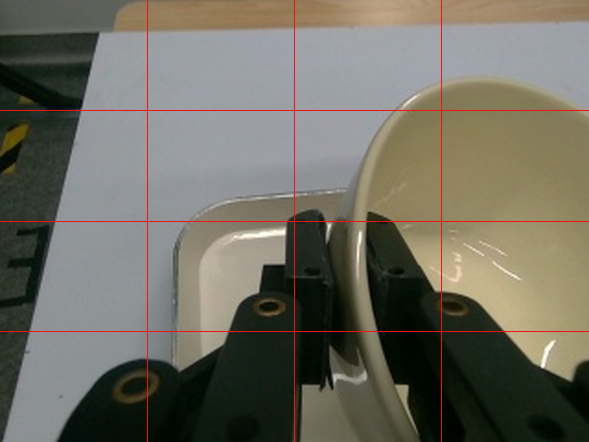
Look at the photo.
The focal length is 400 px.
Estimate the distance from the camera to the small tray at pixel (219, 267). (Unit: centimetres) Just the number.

19

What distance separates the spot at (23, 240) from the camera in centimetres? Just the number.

90

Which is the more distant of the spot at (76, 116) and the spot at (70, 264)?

spot at (76, 116)

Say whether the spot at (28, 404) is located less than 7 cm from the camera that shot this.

no

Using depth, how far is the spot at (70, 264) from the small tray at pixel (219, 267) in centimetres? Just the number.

7

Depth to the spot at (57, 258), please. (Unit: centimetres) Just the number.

19

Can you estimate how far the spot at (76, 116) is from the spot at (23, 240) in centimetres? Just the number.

42

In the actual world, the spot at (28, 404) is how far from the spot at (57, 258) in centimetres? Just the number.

6

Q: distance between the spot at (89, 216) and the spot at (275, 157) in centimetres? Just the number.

10

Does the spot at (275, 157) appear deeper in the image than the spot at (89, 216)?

yes

